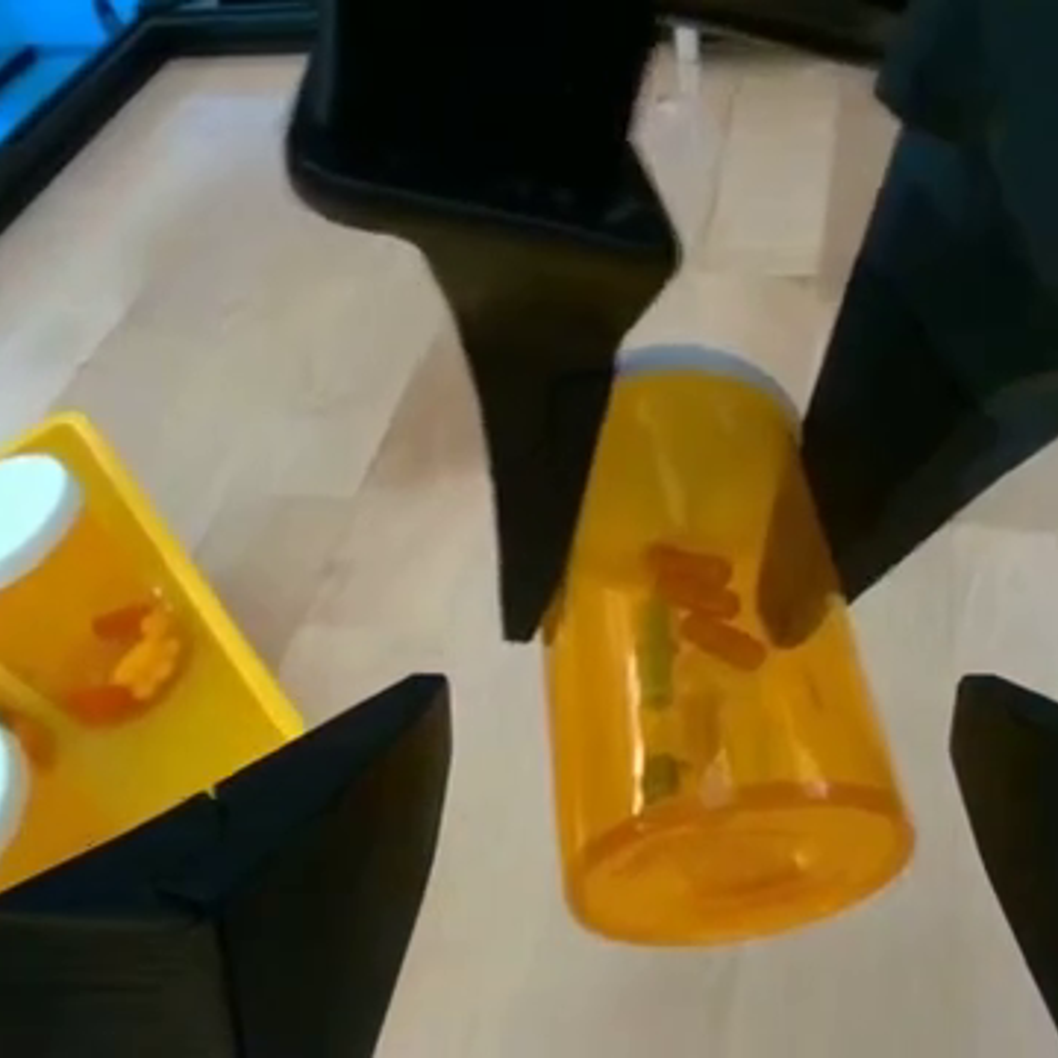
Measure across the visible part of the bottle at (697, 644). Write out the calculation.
True size: about 3.7 cm
Edge pixels: (549, 685), (843, 604)
Apparent size = sqrt((843 - 549)^2 + (685 - 604)^2) = 305 px
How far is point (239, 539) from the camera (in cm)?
30.6
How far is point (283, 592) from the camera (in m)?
0.29
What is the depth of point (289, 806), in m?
0.07
